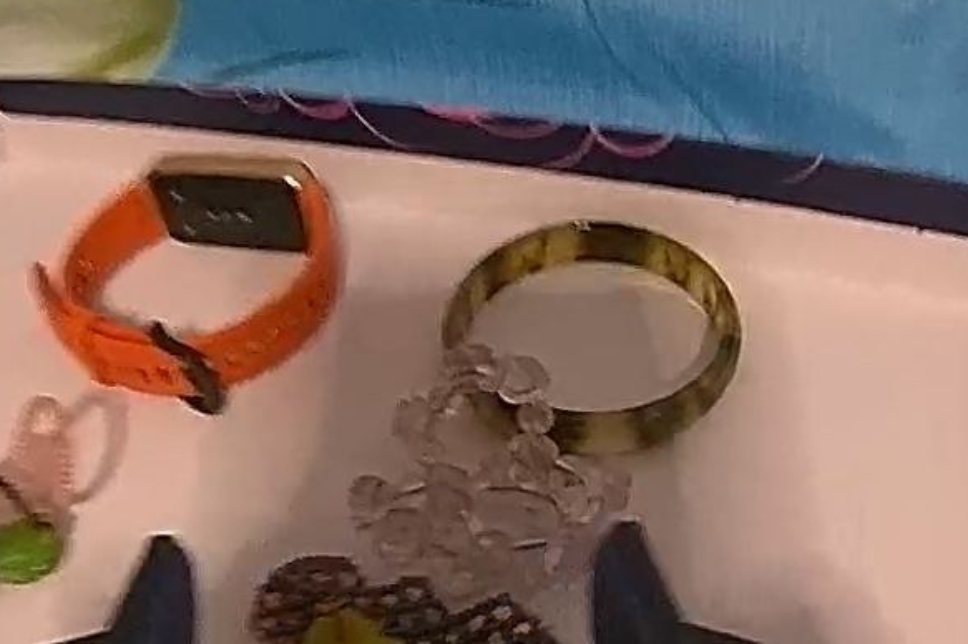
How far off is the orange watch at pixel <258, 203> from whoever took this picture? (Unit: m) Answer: ~0.237 m
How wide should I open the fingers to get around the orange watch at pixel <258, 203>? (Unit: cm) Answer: ~6.7 cm
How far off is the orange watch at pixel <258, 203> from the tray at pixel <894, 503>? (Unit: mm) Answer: ~153 mm
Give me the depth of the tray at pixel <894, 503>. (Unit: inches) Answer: ~6.7 in
